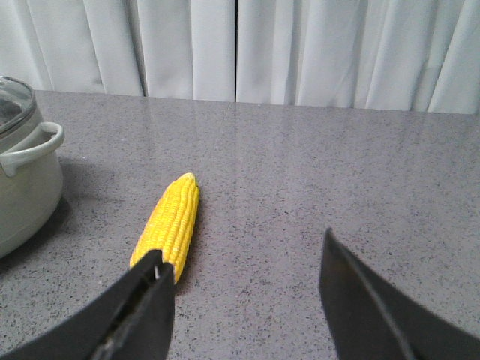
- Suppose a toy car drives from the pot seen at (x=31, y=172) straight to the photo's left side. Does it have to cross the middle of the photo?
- No
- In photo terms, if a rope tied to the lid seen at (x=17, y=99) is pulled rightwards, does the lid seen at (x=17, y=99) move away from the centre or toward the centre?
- Toward the centre
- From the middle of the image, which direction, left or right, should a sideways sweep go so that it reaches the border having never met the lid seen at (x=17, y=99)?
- Right
